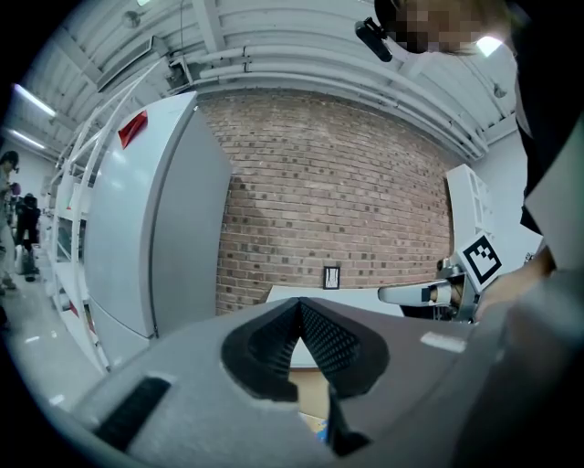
Question: How far is the brick wall near (347, 201) from me, looking through this camera?
[a] 94.2 cm
[b] 180.4 cm
Answer: a

Question: Please tell me the depth of the point at (337, 194) as seen from the camera.
[a] 202.6 cm
[b] 94.1 cm
Answer: b

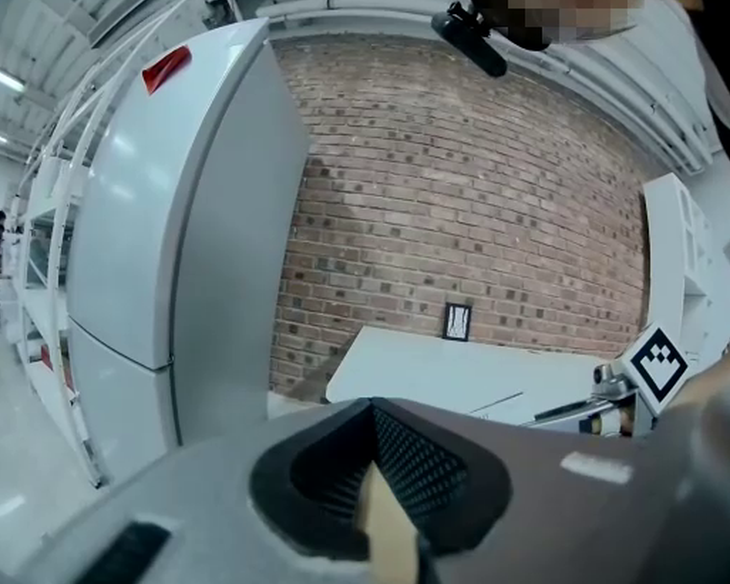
Question: How far is the tall grey cabinet near (175, 218) from me, looking through this camera?
[a] 51.8 cm
[b] 87.5 cm
[c] 30.7 cm
[d] 147.9 cm
Answer: c

Question: Please tell me the depth of the point at (268, 183) as seen from the camera.
[a] 355.5 cm
[b] 59.0 cm
[c] 107.4 cm
[d] 195.4 cm
Answer: b

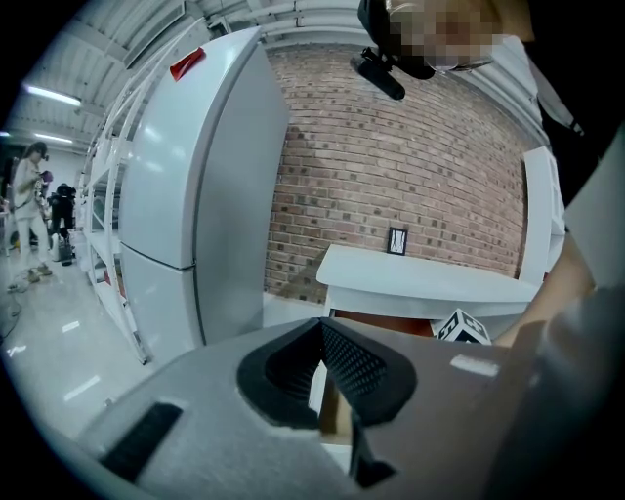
Question: How far is the point at (389, 170) from me, looking through this camera?
[a] 75.6 cm
[b] 221.8 cm
[c] 44.2 cm
[d] 129.5 cm
Answer: a

Question: Please tell me the depth of the tall white refrigerator near (186, 196) as seen from the camera.
[a] 27.2 cm
[b] 57.3 cm
Answer: a

